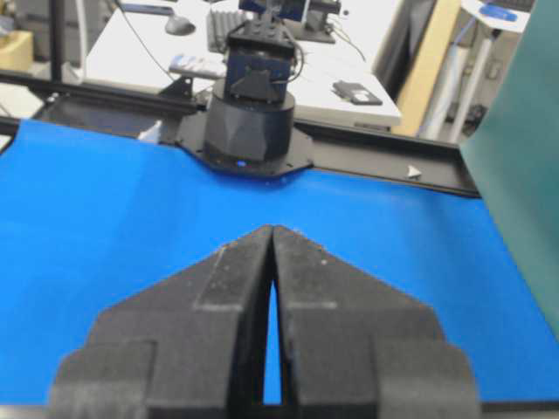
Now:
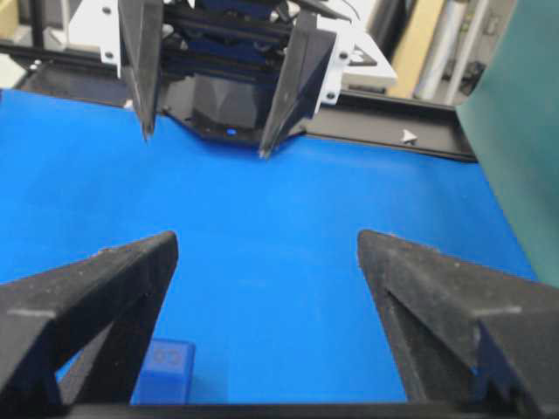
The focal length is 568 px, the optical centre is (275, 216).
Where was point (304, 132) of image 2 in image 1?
[311, 165]
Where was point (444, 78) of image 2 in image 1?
[447, 120]
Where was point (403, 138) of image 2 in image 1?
[408, 173]
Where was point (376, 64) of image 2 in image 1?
[381, 103]
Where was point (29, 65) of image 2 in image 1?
[47, 98]
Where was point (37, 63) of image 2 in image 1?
[55, 95]
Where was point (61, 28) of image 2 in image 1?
[78, 64]
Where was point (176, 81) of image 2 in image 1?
[189, 115]
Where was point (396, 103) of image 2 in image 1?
[402, 141]
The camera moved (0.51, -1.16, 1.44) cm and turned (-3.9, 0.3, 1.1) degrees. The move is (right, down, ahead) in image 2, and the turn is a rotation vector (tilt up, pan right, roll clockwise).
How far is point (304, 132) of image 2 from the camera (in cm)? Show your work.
Match in image 1: (311, 165)
Lens distortion: small
Without the rotation = (311, 165) rotated by (3.9, -0.3, -1.1) degrees = (307, 125)
Shift in y = 125 − 132 = -7 px, too small to triangulate
Depth by eye ≈ 79.6 cm
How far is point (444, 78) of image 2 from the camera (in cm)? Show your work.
Match in image 1: (447, 120)
Lens distortion: small
Without the rotation = (447, 120) rotated by (3.9, -0.3, -1.1) degrees = (444, 77)
Shift in y = 77 − 78 = -1 px, too small to triangulate
Depth by eye ≈ 276.6 cm
